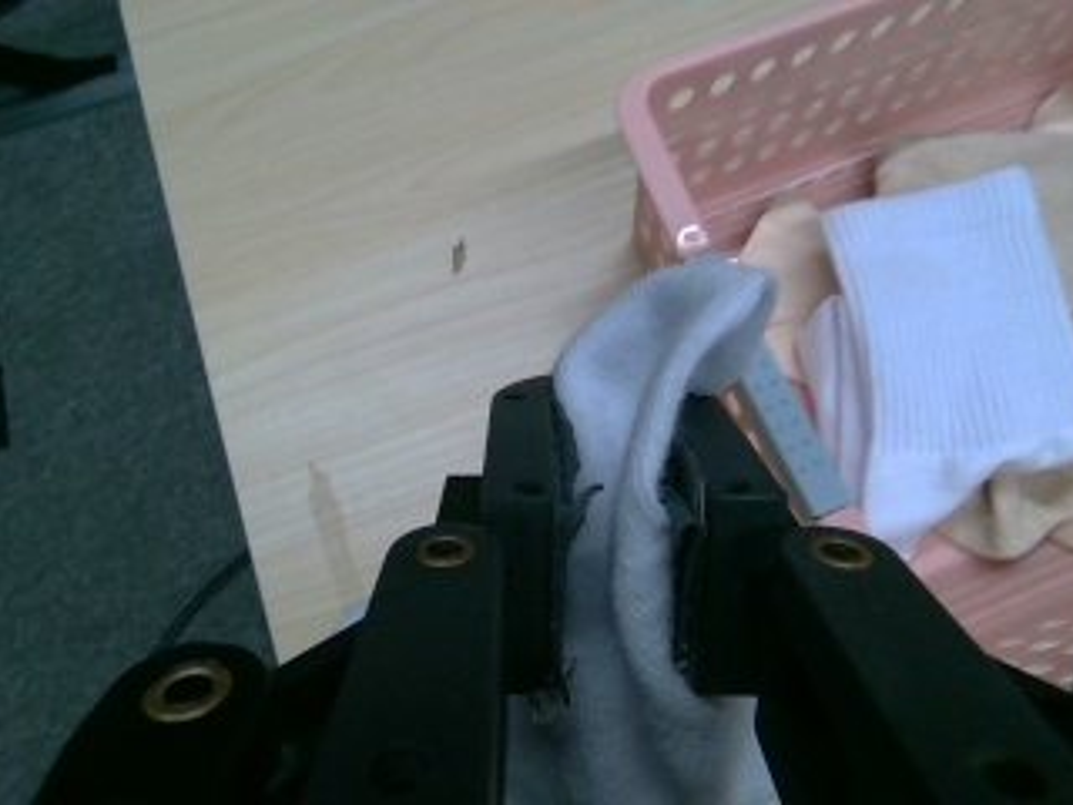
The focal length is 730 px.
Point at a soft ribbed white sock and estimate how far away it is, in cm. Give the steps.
Pixel: (974, 390)
Endpoints: (889, 198), (985, 477)
Apparent span = √((985 - 889)² + (477 - 198)²) = 295 px
True span ≈ 10.4 cm
Distance = focal length × true span / apparent span = 730 × 10.4 / 295 = 25.7 cm
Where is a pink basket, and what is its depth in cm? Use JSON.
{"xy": [759, 119], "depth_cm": 26.6}
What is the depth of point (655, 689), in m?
0.086
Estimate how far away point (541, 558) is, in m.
0.081
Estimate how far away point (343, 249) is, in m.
0.309
